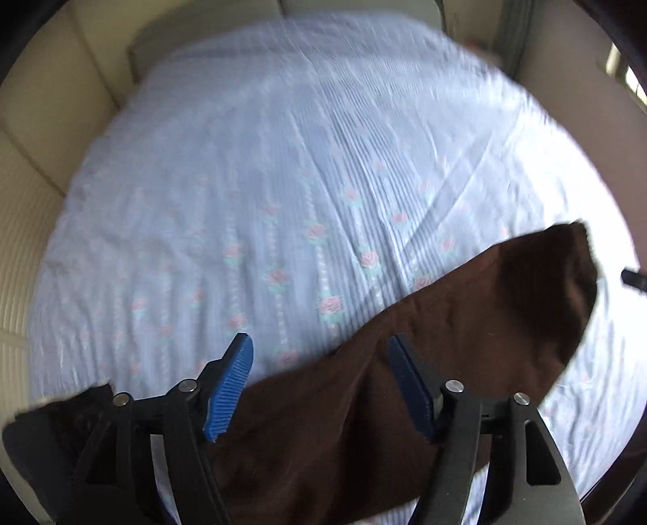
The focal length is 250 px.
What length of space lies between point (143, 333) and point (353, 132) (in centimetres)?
40.3

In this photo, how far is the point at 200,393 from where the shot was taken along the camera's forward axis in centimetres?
6.5

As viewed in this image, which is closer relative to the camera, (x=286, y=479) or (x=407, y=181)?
(x=286, y=479)

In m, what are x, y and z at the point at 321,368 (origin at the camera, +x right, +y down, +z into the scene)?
(-0.001, 0.079, 0.198)

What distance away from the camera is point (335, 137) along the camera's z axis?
33.0 centimetres

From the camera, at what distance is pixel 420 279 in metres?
0.24

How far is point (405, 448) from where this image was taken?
0.14 metres

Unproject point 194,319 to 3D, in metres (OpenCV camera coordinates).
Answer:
(-0.140, 0.050, 0.243)

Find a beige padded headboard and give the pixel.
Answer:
(48, 133)

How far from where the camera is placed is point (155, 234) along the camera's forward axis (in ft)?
0.96

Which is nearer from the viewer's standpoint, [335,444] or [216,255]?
[335,444]

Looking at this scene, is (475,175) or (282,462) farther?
(475,175)

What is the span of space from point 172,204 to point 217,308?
0.19 m

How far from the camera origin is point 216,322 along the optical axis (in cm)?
24.0

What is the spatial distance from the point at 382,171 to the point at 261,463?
347 mm

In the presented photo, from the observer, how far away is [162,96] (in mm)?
559

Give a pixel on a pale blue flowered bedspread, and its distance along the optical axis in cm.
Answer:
[282, 161], 31.7 cm

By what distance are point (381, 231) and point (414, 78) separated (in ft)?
1.56

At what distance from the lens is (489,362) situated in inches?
6.95
